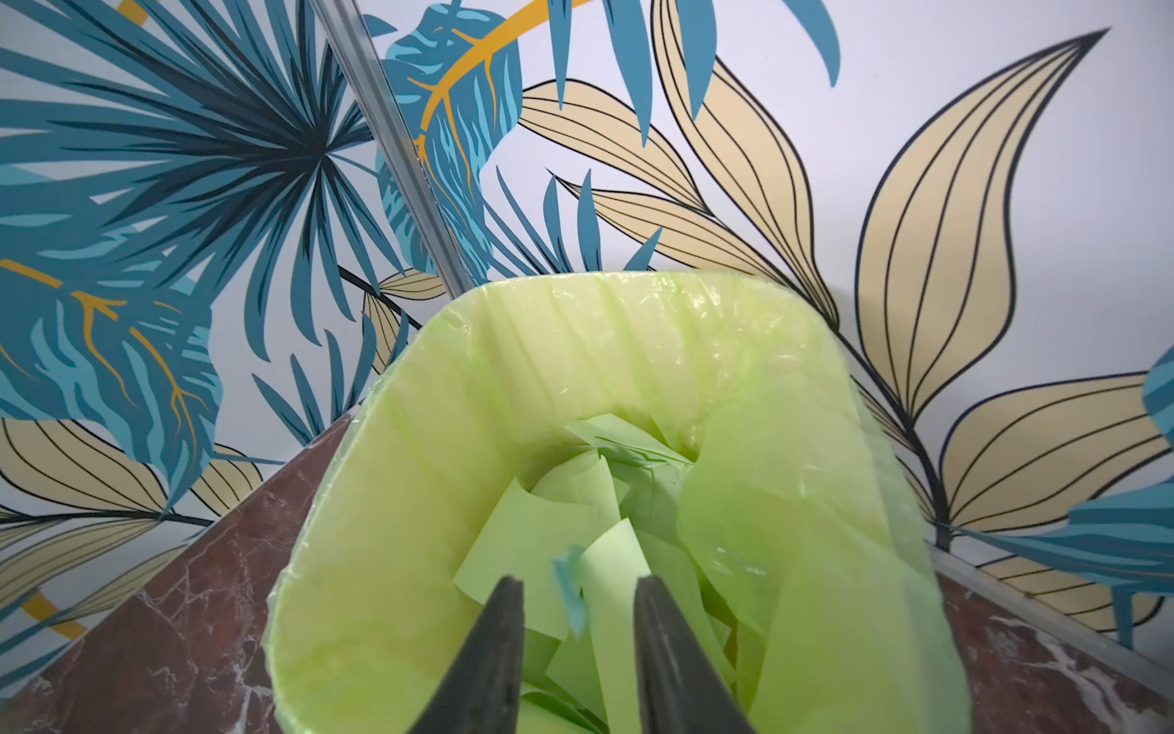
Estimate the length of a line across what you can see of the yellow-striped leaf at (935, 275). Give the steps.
True size ≈ 19.5 cm
Edge pixels: (898, 396), (1000, 71)
Apparent size = √((1000 − 898)² + (396 − 71)²) = 341 px
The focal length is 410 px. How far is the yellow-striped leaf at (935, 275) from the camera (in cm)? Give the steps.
Depth = focal length × true size / apparent size = 410 × 19.5 / 341 = 23.4 cm
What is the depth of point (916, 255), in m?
0.251
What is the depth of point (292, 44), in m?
0.432
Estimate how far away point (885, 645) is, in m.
0.107
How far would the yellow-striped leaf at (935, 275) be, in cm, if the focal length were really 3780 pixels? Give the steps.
Depth = focal length × true size / apparent size = 3780 × 19.5 / 341 = 216.2 cm
